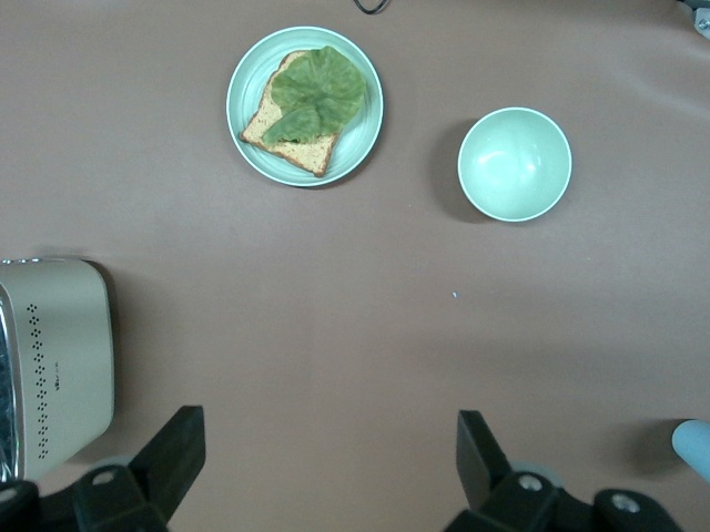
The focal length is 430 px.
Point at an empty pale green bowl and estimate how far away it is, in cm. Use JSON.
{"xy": [516, 165], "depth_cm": 55.2}
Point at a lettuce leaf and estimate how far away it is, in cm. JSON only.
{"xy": [316, 90], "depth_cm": 53.4}
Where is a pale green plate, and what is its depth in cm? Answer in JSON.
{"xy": [246, 78], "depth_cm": 55.2}
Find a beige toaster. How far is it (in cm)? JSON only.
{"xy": [61, 349], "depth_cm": 48.2}
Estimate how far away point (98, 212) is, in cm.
58.2
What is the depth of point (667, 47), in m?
0.547
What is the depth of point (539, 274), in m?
0.572
